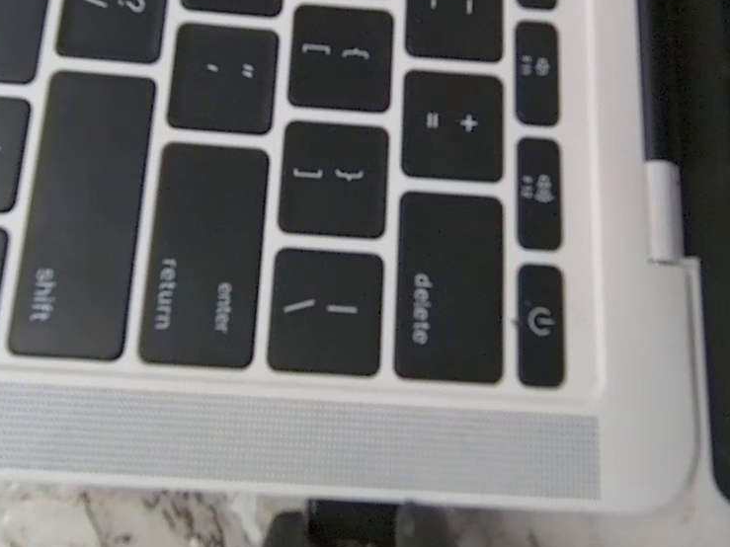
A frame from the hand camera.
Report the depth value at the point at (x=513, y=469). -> I'd say 4 in.
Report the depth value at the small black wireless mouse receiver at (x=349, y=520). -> I'd say 4 in.
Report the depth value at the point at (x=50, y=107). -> I'd say 4 in.
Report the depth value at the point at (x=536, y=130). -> I'd say 4 in.
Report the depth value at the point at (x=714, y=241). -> I'd say 4 in.
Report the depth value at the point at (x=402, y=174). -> I'd say 4 in.
